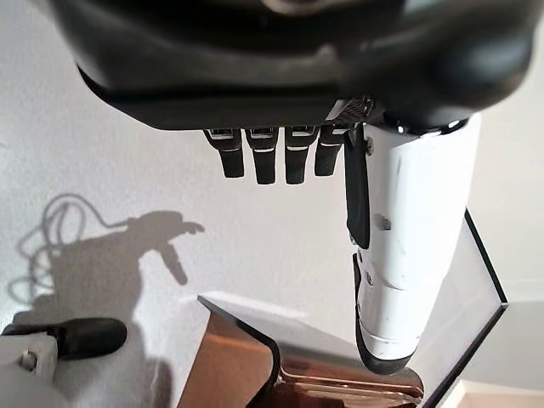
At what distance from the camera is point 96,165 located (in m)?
0.600

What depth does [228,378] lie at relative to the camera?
61.5 centimetres

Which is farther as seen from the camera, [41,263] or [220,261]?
[220,261]

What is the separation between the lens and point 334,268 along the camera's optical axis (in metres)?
0.909

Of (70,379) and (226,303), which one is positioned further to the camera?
(226,303)

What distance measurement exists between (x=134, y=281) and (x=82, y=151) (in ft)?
0.985

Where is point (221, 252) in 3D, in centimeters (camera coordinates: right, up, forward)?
(-15.1, -13.4, 70.3)

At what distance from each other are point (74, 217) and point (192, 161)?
29.1cm

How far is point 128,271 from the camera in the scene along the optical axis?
57.2 centimetres

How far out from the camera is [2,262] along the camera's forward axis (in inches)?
18.45

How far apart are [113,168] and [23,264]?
0.241 meters

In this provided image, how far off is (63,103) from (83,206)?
0.785ft

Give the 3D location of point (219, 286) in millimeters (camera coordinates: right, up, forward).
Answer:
(-148, -211, 673)

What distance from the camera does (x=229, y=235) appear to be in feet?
2.390

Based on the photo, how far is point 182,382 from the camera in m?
0.567

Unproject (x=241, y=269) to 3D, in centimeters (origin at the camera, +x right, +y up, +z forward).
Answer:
(-10.1, -18.4, 71.9)

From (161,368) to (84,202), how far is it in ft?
1.215

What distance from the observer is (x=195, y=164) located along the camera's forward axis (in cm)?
73.6

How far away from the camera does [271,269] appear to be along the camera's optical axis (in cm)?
77.2

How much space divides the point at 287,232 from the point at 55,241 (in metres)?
0.553
